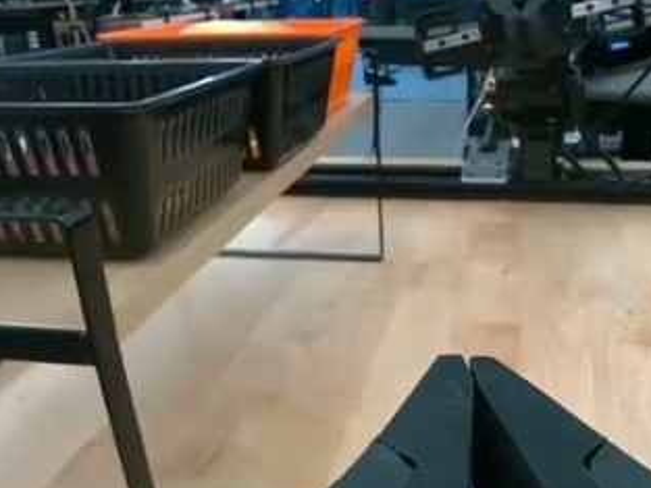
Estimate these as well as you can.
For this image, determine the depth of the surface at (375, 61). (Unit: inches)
47.0 inches.
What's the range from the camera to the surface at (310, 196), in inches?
31.9 inches.
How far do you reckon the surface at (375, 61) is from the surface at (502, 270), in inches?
28.2 inches.
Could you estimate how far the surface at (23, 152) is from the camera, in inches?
8.7 inches.
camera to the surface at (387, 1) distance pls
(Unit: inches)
48.4 inches.
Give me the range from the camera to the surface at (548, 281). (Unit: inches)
21.2 inches.
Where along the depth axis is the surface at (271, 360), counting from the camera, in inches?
18.3 inches.
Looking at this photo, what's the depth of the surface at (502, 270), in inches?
22.4 inches.
